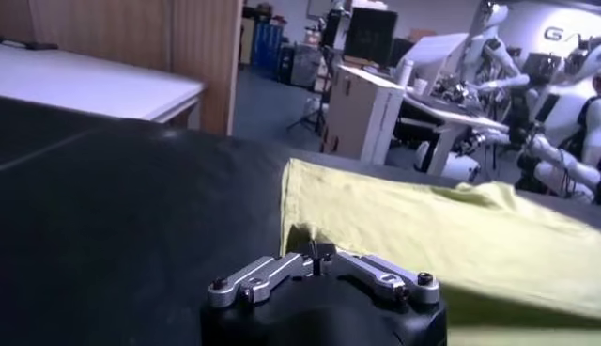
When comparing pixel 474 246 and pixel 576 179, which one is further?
pixel 576 179

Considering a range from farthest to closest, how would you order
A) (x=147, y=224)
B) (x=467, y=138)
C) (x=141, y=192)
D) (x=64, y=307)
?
(x=467, y=138)
(x=141, y=192)
(x=147, y=224)
(x=64, y=307)

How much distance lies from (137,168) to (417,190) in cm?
45.5

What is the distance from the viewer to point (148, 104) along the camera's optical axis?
73.7cm

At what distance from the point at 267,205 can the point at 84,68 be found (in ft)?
2.931

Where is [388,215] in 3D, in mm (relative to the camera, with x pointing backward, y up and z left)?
(-445, -60, -126)

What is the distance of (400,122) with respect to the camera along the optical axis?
3861mm

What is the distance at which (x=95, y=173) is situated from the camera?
0.401 meters

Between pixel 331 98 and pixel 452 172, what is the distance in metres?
1.573

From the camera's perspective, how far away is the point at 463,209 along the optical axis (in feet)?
1.685

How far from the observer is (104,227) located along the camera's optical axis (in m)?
0.315

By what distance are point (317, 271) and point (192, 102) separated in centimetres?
95.5

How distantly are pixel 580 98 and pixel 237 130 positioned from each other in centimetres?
264.6

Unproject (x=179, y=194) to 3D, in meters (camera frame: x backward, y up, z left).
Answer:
(-0.398, -0.026, 0.156)

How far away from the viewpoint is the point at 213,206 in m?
0.388

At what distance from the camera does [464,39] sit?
2.177 metres

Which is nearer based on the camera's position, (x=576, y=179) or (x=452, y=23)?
(x=576, y=179)

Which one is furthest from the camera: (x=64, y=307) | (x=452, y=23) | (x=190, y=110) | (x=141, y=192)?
(x=452, y=23)

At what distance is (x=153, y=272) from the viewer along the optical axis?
0.902ft

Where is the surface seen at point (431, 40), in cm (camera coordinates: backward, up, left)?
(-265.5, 115.2, -113.1)

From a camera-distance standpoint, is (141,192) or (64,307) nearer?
(64,307)

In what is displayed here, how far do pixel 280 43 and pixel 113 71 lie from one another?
6590 mm

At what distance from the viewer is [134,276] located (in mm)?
265
